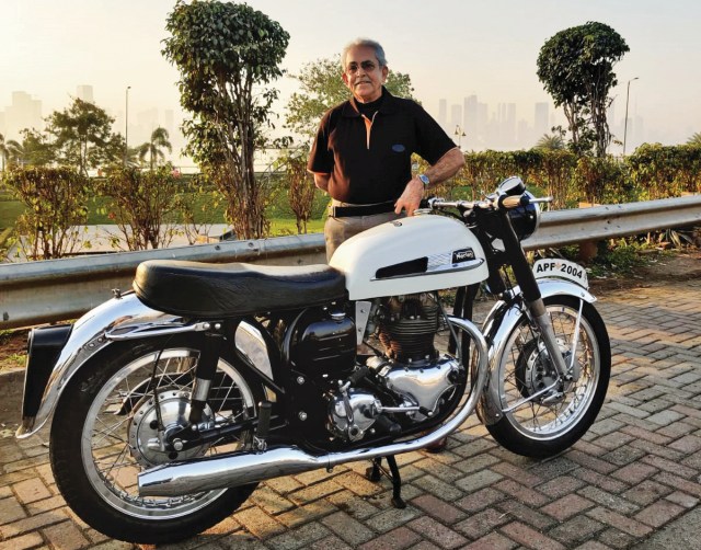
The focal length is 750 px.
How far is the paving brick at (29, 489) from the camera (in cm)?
361.9
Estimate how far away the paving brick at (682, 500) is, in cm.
348.6
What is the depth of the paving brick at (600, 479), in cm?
368.2
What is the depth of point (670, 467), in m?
3.832
